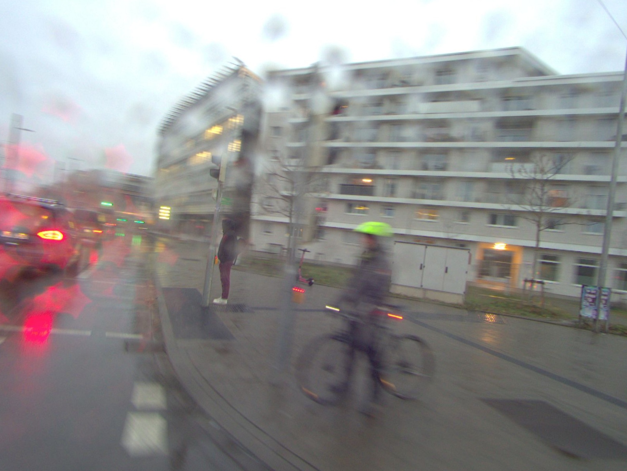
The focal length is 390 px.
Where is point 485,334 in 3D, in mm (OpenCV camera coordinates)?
(3802, 2100, 8635)

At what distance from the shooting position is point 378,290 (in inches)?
150

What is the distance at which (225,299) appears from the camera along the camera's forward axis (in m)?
8.59

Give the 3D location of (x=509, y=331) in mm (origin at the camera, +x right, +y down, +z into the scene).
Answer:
(4704, 2228, 9423)

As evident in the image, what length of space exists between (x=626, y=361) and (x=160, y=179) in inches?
2643

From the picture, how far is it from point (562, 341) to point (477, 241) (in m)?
30.3

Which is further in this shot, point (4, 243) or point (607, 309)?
point (607, 309)

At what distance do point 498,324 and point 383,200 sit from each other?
3081cm

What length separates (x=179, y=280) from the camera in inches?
458

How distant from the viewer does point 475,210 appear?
3731 centimetres

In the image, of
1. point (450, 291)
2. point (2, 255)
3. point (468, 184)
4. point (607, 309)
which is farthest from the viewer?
point (468, 184)

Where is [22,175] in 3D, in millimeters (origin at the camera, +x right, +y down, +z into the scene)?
(-6046, -1208, 7870)

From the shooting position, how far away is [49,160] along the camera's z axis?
814 centimetres

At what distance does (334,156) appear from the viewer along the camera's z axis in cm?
411

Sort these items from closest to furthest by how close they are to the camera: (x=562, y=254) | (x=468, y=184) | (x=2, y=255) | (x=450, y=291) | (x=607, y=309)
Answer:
(x=2, y=255), (x=607, y=309), (x=450, y=291), (x=562, y=254), (x=468, y=184)

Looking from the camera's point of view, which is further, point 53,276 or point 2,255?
point 53,276

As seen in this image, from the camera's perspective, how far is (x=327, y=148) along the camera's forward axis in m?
4.04

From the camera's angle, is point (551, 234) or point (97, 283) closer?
point (97, 283)

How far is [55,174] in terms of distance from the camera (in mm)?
8172

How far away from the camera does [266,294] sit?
10543 mm

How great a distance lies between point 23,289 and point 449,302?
11976mm

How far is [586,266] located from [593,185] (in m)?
6.63

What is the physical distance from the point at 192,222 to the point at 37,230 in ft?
200
